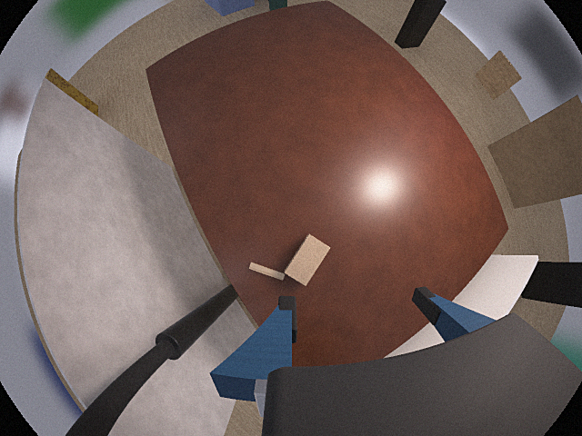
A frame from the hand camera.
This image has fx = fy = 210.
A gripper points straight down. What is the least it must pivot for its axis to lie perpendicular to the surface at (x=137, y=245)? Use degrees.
90
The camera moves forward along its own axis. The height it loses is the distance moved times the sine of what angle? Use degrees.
84
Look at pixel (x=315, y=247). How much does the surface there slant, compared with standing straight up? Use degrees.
90
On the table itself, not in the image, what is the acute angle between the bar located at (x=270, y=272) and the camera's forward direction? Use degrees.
74
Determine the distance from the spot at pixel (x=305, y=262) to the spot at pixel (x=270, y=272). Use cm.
9
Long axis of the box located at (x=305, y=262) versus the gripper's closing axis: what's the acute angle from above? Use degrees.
58
